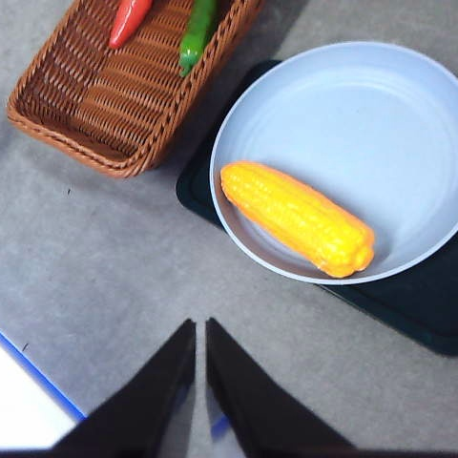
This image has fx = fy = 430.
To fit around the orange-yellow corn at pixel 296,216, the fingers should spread 4.6 centimetres.
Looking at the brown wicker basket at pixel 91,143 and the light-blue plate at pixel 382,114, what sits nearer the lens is the light-blue plate.
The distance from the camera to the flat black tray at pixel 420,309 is 29.6 centimetres.
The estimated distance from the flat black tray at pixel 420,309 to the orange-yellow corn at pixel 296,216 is 10.5 centimetres.
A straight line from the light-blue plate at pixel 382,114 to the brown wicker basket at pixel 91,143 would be 26.2 centimetres long.
